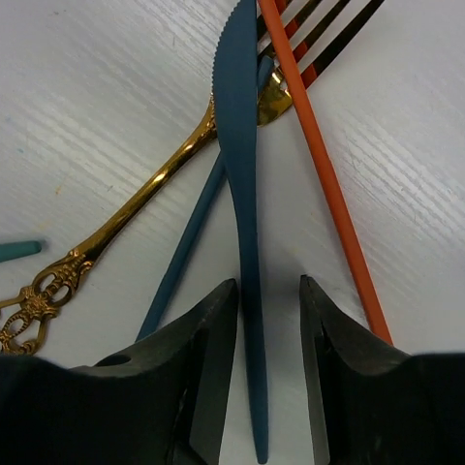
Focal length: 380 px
Along the gripper's pointing direction, the blue knife at pixel (x=235, y=53) lies ahead of the fingertips by 4.2 cm.
Centering the tool tip on the blue knife at pixel (x=235, y=53) calls for a sideways translation of 0.9 cm to the left.
The distance from the fingertips to the gold fork is 8.6 cm.
